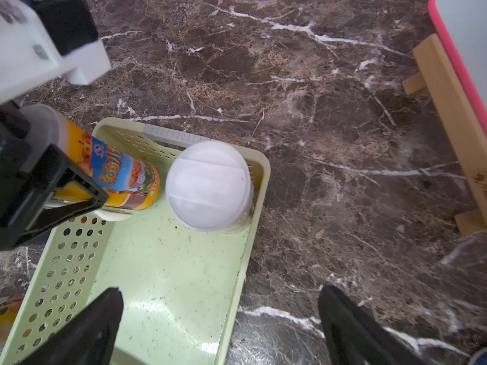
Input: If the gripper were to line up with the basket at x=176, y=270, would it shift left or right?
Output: left
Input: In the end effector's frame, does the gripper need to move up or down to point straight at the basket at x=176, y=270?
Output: down
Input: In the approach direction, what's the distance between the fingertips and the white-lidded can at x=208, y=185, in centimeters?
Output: 7.4 cm
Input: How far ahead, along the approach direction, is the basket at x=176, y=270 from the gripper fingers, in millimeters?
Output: 128 mm
